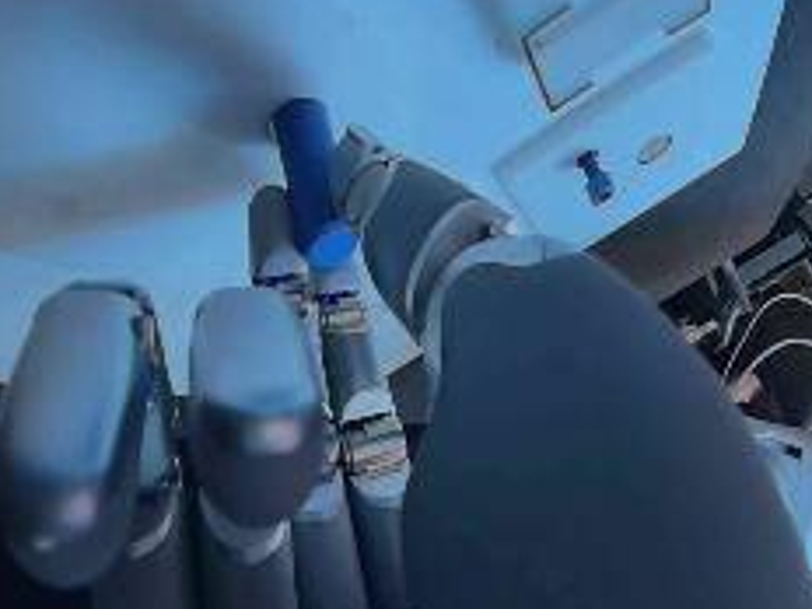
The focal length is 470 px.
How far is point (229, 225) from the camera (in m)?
0.17
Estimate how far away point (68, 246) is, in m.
0.13
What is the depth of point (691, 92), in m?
0.21
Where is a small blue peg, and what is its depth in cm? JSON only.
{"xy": [306, 176], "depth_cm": 11.8}
